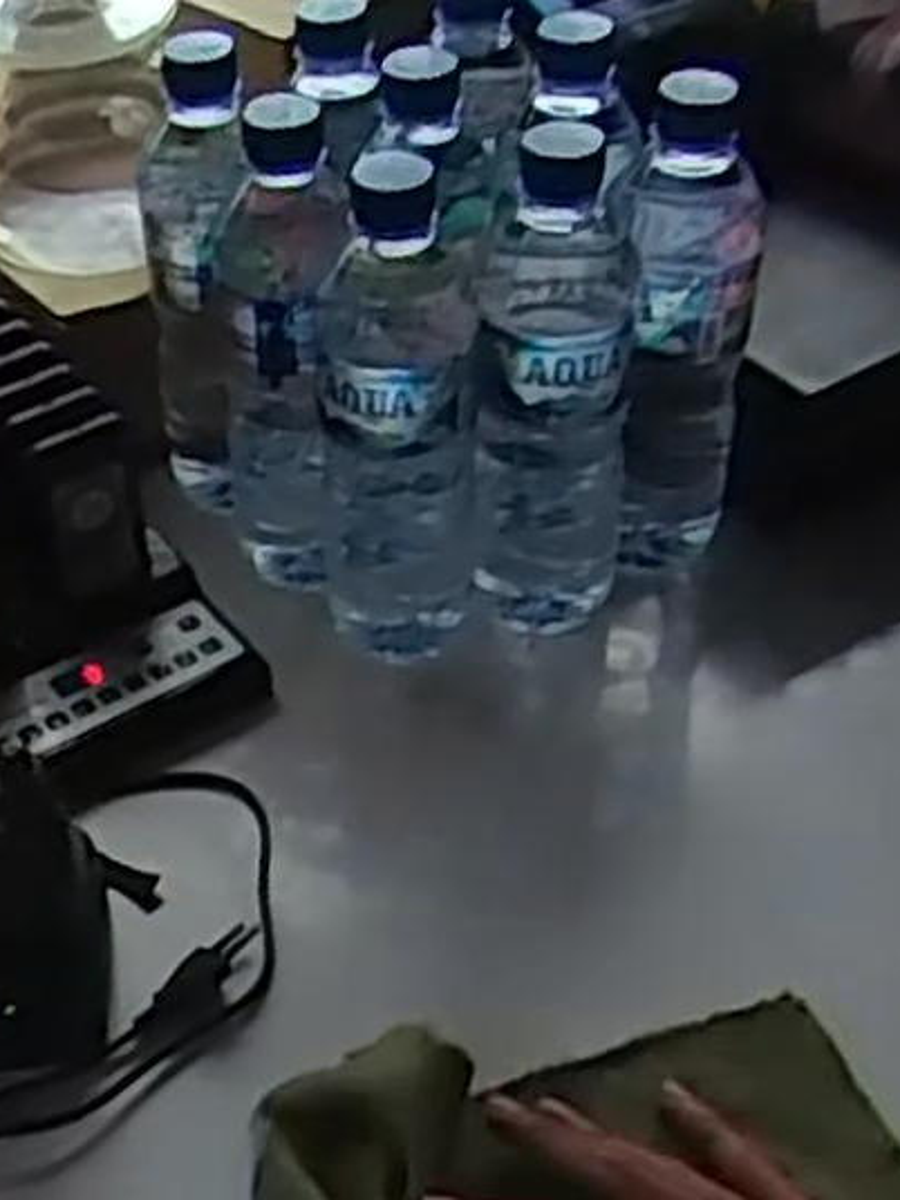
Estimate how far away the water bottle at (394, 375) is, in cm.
70.6
